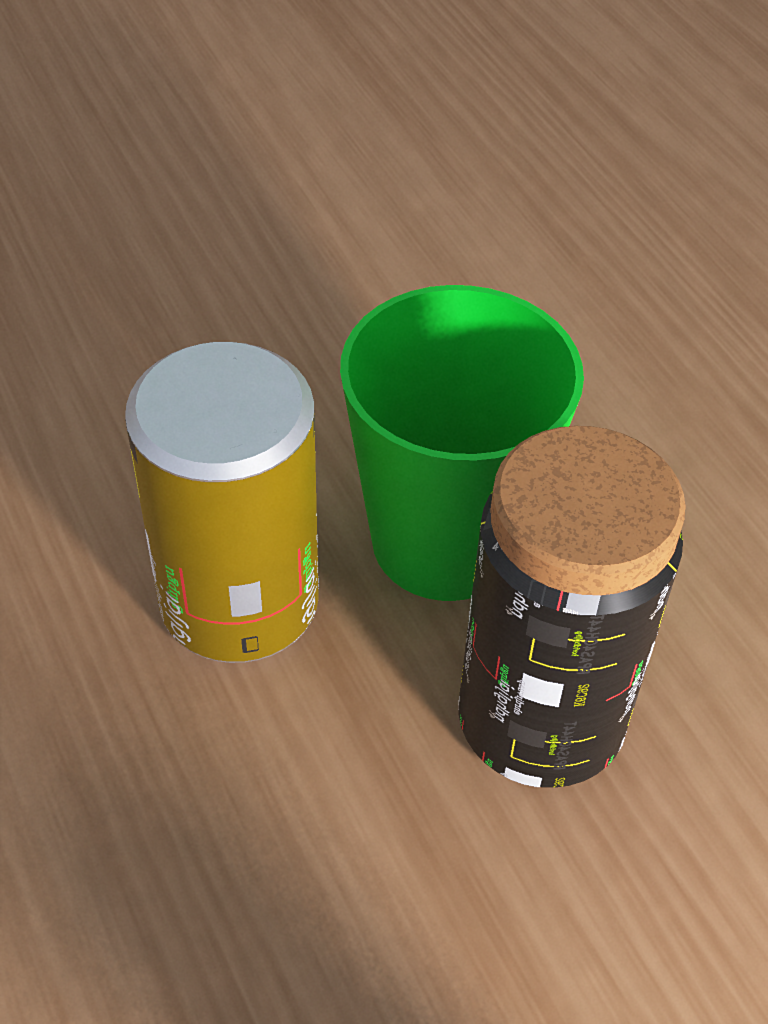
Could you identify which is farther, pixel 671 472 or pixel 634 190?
pixel 634 190

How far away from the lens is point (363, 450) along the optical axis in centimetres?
52.8

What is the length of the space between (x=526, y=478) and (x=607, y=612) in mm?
49

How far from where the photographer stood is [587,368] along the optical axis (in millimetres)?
674

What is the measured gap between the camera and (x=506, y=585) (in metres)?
0.45

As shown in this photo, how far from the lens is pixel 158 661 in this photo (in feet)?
1.86

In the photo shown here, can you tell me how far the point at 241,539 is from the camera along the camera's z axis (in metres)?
0.50

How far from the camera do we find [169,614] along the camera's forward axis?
55.5 centimetres

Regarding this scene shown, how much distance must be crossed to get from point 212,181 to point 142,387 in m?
0.29

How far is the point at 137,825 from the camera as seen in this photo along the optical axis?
0.52m

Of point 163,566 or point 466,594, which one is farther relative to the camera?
point 466,594

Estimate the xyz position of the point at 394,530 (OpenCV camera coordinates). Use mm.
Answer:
(4, 7, 555)

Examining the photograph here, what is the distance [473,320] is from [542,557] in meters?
0.16

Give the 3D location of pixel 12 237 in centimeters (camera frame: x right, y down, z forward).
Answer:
(-19.1, -14.1, 72.4)

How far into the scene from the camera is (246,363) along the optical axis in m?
0.50

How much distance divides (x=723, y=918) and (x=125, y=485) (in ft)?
1.01

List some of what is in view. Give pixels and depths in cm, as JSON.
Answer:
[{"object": "cup", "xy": [449, 401], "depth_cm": 59.0}]

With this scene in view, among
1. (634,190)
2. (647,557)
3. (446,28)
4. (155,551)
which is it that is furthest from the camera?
(446,28)
